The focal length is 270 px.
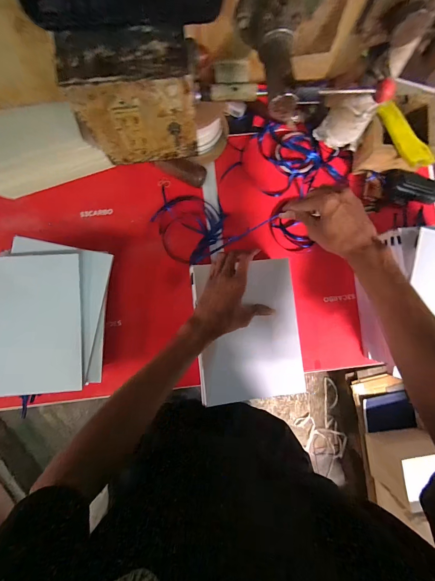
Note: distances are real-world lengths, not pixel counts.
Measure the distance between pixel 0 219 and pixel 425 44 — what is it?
1757 mm

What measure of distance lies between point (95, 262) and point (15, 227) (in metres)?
0.21

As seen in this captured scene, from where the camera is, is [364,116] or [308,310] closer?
[364,116]

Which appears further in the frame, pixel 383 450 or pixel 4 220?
pixel 383 450

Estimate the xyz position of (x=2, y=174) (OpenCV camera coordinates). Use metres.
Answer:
(-0.394, -0.212, 0.497)

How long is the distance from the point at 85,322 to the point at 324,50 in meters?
0.52

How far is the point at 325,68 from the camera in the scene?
0.36 meters

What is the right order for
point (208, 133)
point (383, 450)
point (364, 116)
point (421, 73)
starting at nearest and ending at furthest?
point (364, 116)
point (208, 133)
point (383, 450)
point (421, 73)

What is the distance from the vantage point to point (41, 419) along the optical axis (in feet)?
4.09

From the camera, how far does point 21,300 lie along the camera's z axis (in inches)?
20.17

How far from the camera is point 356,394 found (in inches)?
45.18

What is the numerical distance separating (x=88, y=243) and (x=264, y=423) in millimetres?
497

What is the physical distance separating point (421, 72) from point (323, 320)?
148.5 centimetres

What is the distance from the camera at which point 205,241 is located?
0.53 m

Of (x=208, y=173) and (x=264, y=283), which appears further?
(x=208, y=173)

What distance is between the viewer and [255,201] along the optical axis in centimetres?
55.7

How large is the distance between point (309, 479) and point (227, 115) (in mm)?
667

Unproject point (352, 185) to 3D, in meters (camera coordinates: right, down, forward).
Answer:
(0.280, -0.217, 0.562)

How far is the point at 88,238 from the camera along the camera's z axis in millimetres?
570

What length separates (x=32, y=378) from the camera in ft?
1.74

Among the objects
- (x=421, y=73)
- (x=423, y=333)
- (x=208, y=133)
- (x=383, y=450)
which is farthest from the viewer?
(x=421, y=73)

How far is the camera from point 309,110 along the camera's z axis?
19.95 inches

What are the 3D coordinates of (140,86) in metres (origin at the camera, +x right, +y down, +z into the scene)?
(-0.072, -0.190, 0.254)
